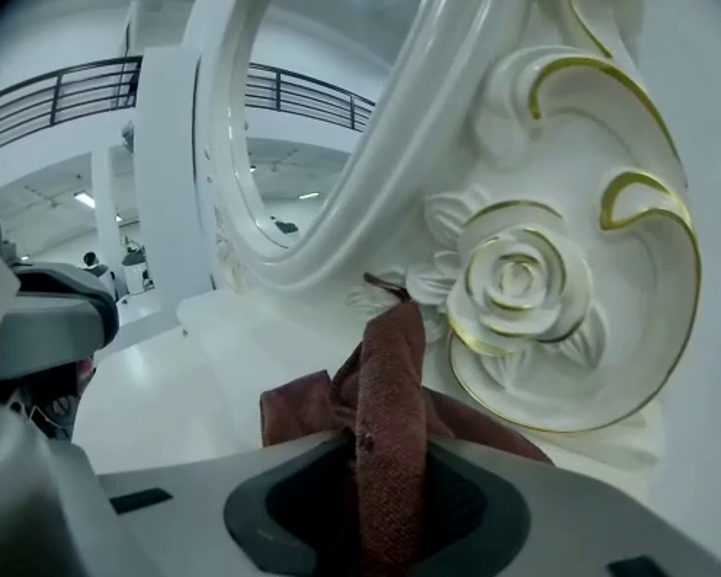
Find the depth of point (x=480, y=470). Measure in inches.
Roughly 2.0 inches
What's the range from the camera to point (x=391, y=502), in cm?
Roughly 5.2 centimeters
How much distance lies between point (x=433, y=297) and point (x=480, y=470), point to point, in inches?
Roughly 3.0 inches
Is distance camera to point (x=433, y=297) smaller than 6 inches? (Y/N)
Y
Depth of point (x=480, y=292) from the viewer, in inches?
Roughly 3.3 inches
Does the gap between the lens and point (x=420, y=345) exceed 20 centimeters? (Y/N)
N
